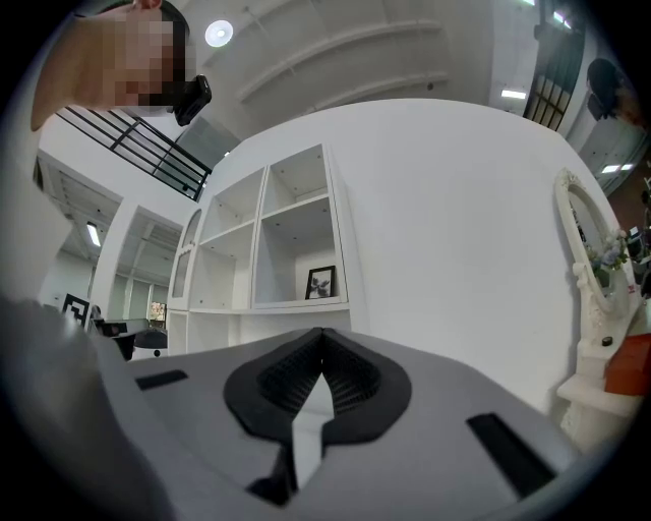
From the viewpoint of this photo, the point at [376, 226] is 60.0 centimeters away.
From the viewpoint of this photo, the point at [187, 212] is 170.2 centimeters away.
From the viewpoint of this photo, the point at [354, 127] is 88.1 centimeters away.
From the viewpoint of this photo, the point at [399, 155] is 66.3 centimeters away.
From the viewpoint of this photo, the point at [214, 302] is 64.5 centimeters away.
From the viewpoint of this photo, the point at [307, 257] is 66.6 centimeters away.
